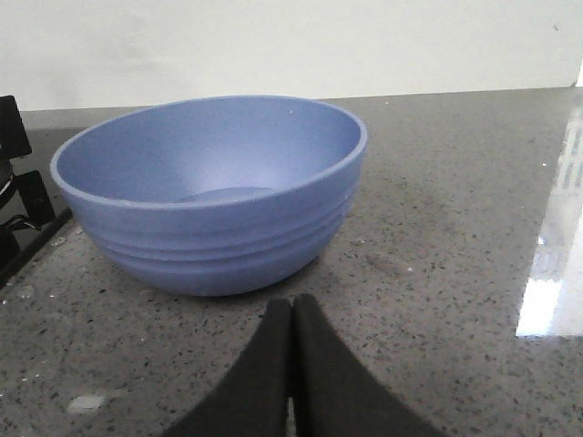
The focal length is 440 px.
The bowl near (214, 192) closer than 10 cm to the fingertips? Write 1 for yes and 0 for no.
0
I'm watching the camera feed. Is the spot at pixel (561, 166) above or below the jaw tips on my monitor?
above
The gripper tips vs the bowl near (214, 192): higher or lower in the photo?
lower
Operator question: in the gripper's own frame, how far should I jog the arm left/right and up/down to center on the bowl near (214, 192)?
left: 5.1 cm, then down: 2.2 cm
